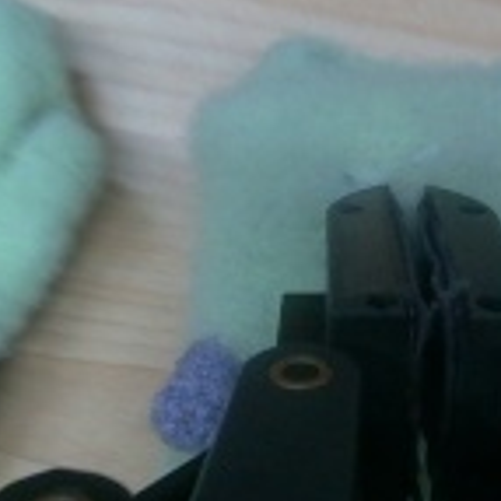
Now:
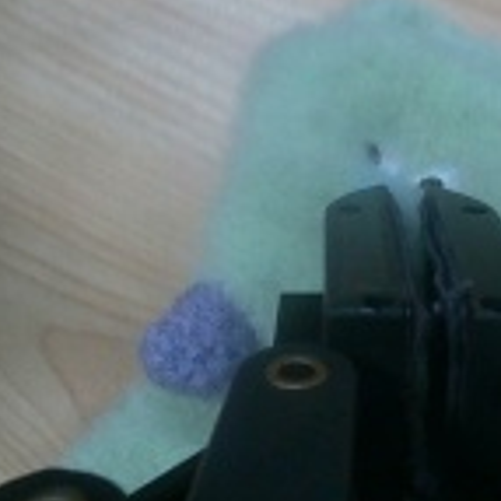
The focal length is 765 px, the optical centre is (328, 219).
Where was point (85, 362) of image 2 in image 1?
out of view
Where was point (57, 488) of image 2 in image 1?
on the gripper
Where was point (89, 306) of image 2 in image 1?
out of view
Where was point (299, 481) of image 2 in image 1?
on the gripper
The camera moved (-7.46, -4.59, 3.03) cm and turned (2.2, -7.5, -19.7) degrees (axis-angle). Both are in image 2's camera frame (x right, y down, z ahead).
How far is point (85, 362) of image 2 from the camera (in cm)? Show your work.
Match in image 1: out of view, so can't triangulate
Depth ≈ 15.5 cm
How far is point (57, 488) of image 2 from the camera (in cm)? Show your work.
Match in image 1: it moves with the camera, so can't triangulate
Depth ≈ 5.9 cm
